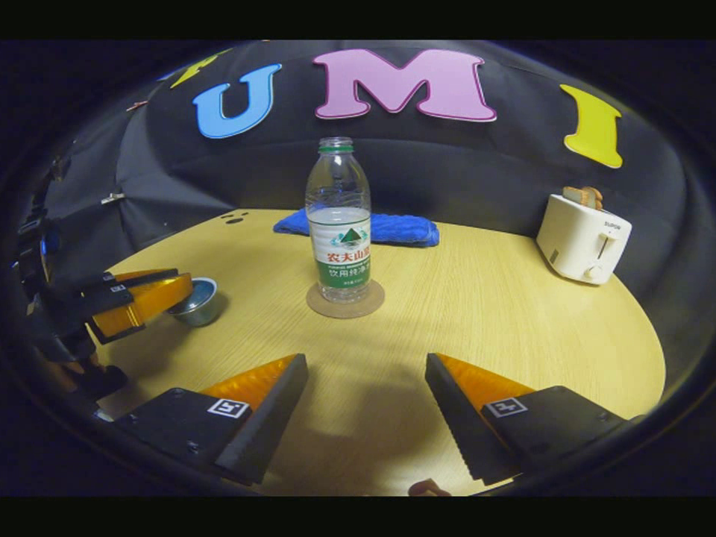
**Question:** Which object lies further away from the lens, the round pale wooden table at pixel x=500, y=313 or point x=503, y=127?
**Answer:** Looking at the round pale wooden table at pixel x=500, y=313 and point x=503, y=127, the one further back is point x=503, y=127.

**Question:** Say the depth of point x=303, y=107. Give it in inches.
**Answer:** The z-distance from the camera to point x=303, y=107 is 17 in.

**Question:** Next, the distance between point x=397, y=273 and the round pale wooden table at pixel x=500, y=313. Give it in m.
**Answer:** Measured point to point, point x=397, y=273 and the round pale wooden table at pixel x=500, y=313 are 0.16 m apart.

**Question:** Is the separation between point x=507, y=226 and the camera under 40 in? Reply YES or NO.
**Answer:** YES

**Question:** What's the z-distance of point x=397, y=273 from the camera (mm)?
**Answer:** In this image, the depth of point x=397, y=273 is roughly 350 mm.

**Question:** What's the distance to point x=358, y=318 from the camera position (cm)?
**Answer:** Looking through the camera, point x=358, y=318 is about 26 cm away.

